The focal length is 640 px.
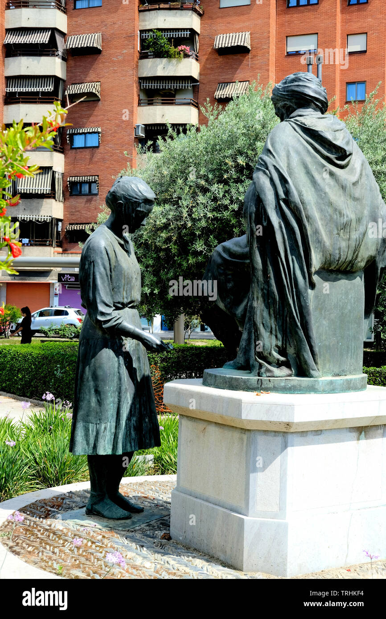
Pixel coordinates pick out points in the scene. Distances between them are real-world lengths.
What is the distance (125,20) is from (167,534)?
34.6 m

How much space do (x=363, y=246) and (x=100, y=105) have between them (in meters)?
33.4

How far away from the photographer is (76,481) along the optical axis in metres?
5.93

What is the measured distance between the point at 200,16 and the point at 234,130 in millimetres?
23166

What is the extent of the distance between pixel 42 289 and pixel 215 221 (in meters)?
26.3

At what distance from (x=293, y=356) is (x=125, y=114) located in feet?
106

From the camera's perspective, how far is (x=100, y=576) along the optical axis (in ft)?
11.1

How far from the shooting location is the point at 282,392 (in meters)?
3.63

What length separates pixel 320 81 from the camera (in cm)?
435

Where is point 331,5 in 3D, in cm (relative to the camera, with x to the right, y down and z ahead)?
(696, -1530, 3198)

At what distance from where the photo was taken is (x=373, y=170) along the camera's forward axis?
45.9ft

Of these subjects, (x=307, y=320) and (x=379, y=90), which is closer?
(x=307, y=320)

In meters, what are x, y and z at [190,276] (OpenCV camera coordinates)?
(-0.07, -0.74, 14.28)

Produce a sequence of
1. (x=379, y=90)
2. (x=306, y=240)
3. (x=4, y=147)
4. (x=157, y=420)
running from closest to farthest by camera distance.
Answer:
(x=4, y=147) < (x=306, y=240) < (x=157, y=420) < (x=379, y=90)

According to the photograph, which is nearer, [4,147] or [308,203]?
[4,147]

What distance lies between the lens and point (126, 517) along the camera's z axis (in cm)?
443

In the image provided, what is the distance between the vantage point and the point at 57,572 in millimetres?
3420

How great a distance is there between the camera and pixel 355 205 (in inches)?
152

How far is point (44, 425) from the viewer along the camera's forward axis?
23.0ft

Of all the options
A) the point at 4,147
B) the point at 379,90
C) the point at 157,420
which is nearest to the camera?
the point at 4,147

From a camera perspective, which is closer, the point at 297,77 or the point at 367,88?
the point at 297,77

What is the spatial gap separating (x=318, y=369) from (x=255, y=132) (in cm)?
1125

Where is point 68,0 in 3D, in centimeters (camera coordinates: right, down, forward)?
(-694, -1724, 3541)
